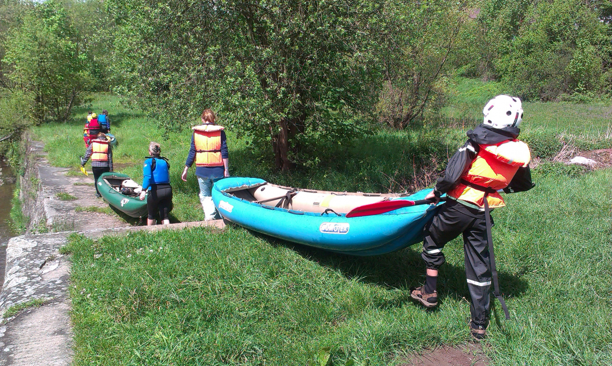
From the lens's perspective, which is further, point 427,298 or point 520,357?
point 427,298

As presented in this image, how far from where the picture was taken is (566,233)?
4945 mm

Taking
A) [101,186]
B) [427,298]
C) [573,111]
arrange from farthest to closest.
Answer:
[573,111] → [101,186] → [427,298]

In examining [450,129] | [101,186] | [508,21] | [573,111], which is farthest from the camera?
[508,21]

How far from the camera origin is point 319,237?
13.2 ft

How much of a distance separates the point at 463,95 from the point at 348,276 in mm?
24822

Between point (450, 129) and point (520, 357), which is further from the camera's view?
point (450, 129)

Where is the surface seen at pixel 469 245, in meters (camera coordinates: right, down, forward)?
(1.36, 0.52, 3.27)

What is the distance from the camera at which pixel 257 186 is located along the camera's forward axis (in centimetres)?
626

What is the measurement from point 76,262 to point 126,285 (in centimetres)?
95

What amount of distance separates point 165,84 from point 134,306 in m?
5.15

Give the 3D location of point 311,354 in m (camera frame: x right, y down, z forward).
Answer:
(0.04, 1.30, 2.99)

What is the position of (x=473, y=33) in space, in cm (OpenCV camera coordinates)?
(605, -540, 1418)

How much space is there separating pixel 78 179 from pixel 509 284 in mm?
10419

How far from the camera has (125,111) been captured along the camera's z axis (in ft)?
79.0

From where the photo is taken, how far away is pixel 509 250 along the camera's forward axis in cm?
454

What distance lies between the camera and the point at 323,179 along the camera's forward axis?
8711 mm

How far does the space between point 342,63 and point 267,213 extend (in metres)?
3.69

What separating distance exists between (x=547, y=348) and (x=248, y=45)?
6.16 m

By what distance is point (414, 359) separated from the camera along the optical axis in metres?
3.04

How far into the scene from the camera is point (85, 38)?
30359mm

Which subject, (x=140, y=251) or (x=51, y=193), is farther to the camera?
(x=51, y=193)

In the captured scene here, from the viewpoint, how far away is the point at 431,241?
3.44 metres
